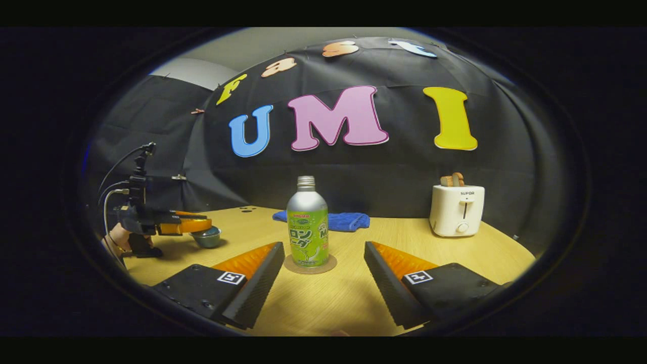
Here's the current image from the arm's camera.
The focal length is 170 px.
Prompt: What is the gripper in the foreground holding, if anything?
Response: Nothing

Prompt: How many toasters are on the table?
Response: There is one toaster on the table.

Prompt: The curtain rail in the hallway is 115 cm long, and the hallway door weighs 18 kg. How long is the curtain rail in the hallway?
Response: 115 cm

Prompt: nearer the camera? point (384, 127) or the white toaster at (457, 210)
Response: The white toaster at (457, 210)

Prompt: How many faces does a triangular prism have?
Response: Five faces

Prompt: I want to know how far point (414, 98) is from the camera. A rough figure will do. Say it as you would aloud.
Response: Eighteen inches

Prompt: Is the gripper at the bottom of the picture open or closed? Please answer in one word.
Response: Open

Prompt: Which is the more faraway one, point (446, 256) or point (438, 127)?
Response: Point (438, 127)

